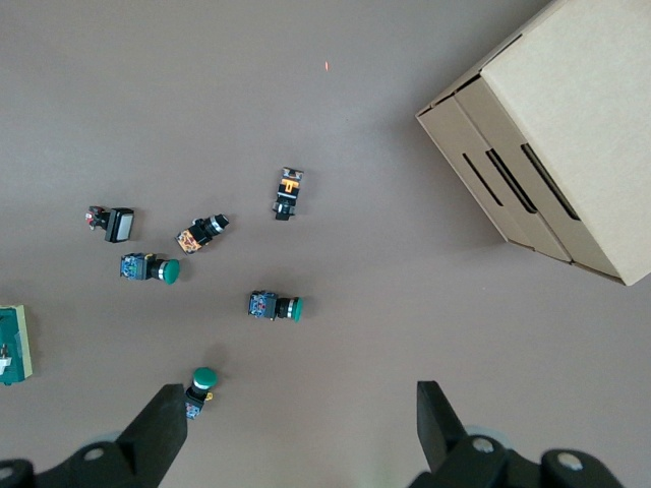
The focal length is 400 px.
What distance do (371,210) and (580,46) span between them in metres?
0.332

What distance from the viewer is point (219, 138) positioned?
582 millimetres

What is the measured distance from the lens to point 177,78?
0.566 metres

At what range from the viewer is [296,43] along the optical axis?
55.9 cm

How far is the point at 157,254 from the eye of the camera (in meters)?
0.611

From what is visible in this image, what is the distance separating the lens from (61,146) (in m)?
0.582

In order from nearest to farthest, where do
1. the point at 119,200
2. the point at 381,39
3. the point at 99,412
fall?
the point at 381,39 < the point at 119,200 < the point at 99,412

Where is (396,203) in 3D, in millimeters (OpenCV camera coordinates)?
(104, -64, 600)

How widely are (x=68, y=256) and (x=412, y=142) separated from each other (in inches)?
21.99

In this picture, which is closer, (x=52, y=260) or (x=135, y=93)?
(x=135, y=93)

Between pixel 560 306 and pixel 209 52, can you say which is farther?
pixel 560 306

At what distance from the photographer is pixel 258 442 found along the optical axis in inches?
26.40

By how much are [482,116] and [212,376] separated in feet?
1.755

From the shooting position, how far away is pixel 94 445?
10.4cm

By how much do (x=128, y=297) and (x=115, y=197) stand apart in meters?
0.158

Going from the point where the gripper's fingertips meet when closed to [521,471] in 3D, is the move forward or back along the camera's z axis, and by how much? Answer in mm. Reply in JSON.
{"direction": "back", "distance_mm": 64}

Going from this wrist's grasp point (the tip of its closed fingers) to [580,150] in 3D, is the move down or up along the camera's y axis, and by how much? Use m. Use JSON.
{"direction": "up", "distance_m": 0.142}

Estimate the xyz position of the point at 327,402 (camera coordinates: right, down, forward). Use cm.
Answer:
(-0.1, 26.2, 65.8)

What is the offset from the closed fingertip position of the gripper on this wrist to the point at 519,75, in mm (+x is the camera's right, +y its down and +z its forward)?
(172, -203, 166)

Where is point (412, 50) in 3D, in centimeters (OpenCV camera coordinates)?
(12.1, -28.0, 56.1)

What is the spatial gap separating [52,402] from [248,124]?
56.6cm

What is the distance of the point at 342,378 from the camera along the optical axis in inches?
25.61

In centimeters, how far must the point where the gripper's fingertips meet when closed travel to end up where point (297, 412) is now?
54.5

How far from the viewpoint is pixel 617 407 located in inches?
26.10

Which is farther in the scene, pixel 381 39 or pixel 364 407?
pixel 364 407

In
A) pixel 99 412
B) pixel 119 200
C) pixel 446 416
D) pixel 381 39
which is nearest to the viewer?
pixel 446 416

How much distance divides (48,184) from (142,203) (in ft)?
0.476
